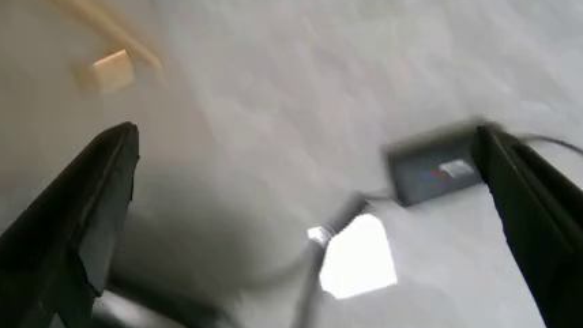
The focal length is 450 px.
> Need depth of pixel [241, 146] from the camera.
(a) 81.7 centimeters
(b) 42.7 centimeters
a
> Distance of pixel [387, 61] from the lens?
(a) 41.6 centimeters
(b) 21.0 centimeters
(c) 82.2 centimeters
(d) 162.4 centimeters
c
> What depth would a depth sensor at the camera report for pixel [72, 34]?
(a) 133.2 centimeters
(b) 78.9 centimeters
b
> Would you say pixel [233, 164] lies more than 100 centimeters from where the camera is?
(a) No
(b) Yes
a
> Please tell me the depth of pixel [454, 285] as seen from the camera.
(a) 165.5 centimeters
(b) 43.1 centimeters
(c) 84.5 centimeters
c
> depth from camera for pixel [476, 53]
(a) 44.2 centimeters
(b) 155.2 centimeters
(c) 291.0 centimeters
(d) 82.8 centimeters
d
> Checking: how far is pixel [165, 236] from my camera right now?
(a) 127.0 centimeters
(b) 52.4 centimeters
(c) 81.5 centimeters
c
